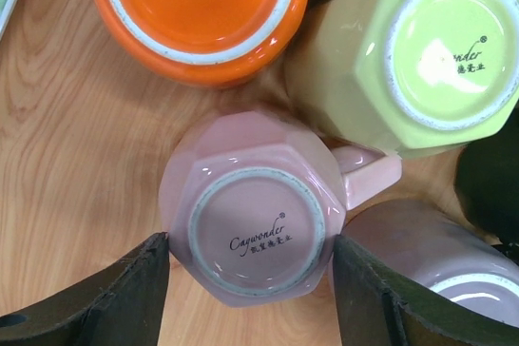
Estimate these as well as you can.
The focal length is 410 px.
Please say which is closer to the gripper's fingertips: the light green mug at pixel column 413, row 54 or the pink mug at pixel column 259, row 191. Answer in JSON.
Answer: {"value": "pink mug"}
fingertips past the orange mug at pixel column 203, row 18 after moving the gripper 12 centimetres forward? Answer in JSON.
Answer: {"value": true}
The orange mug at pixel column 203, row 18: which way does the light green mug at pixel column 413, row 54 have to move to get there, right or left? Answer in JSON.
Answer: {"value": "left"}
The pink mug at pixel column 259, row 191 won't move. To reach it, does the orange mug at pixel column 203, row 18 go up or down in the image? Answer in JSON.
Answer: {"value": "down"}
